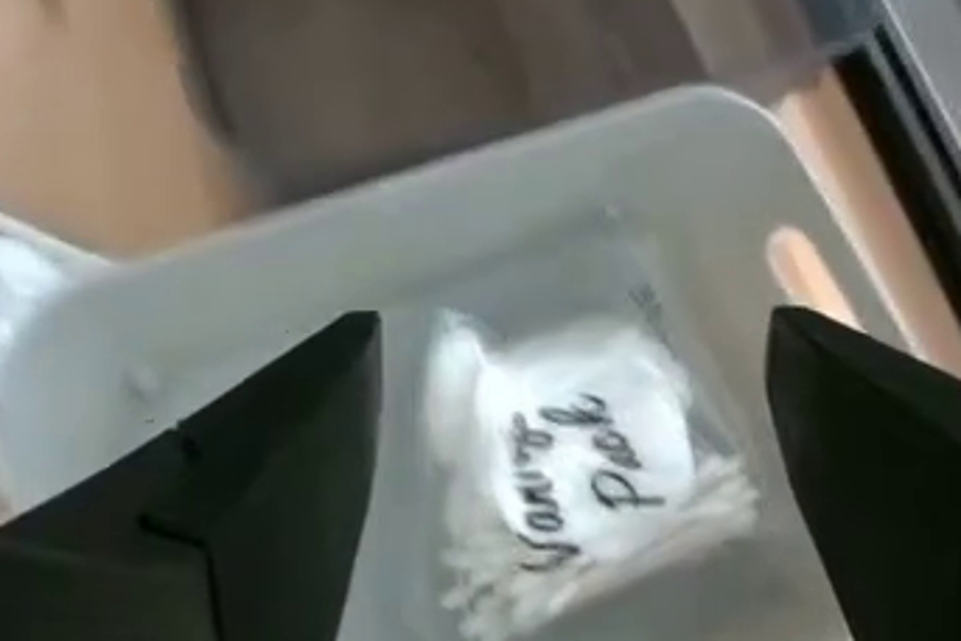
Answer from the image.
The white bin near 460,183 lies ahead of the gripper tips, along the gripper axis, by 12 centimetres.
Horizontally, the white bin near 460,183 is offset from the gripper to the left.
